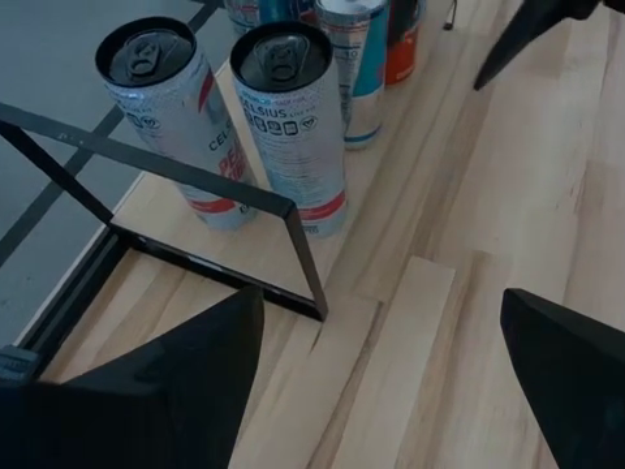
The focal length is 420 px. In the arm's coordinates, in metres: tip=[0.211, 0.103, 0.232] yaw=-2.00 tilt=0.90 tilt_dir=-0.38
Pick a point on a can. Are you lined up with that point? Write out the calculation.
Can: at (284, 71)
Going straight down, the gripper lands at: (392, 432)
Gap right in the picture ≈ -0.049 m
Gap up in the picture ≈ 0.149 m
Picture right, in the arm's axes = (cos(yaw), sin(yaw)) = (cos(-2.00), sin(-2.00)) = (-0.416, -0.909)
Picture up, in the arm's axes = (-sin(yaw), cos(yaw)) = (0.909, -0.416)
Move = gap right × picture right + gap up × picture up = -0.049 × (-0.416, -0.909) + 0.149 × (0.909, -0.416) = (0.156, -0.017) m
New position = tip + move = (0.211, 0.103) + (0.156, -0.017) = (0.367, 0.086) m
Length of the move = √(0.156² + (-0.017)²) = 0.157 m
Lined up (within 0.02 m)? 0.157 ≥ 0.02, so no
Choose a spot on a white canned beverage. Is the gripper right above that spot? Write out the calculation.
White canned beverage: at (354, 38)
Going straight down, the gripper lands at: (392, 432)
Gap right in the picture ≈ -0.015 m
Gap up in the picture ≈ 0.220 m
Picture right, in the arm's axes = (cos(yaw), sin(yaw)) = (cos(-2.00), sin(-2.00)) = (-0.416, -0.909)
Picture up, in the arm's axes = (-sin(yaw), cos(yaw)) = (0.909, -0.416)
Move = gap right × picture right + gap up × picture up = -0.015 × (-0.416, -0.909) + 0.220 × (0.909, -0.416) = (0.206, -0.078) m
New position = tip + move = (0.211, 0.103) + (0.206, -0.078) = (0.417, 0.025) m
Length of the move = √(0.206² + (-0.078)²) = 0.220 m
Lined up (within 0.02 m)? 0.220 ≥ 0.02, so no
